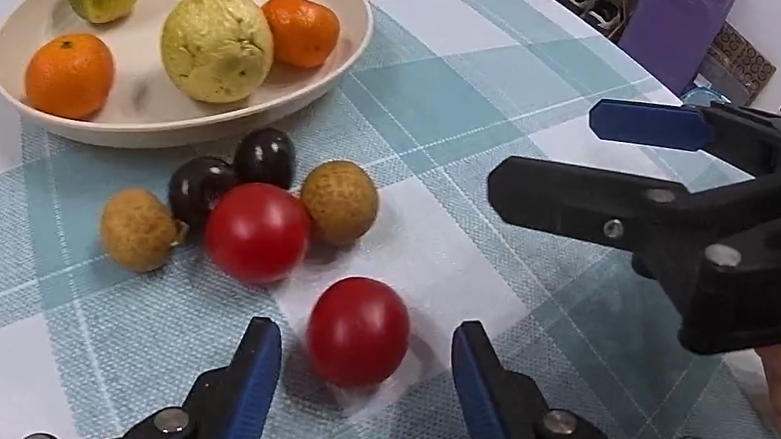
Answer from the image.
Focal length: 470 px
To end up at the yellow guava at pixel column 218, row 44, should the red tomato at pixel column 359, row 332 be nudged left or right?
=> left
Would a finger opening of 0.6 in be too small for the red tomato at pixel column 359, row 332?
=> yep
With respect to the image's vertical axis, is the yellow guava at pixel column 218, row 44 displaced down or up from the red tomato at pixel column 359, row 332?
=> up
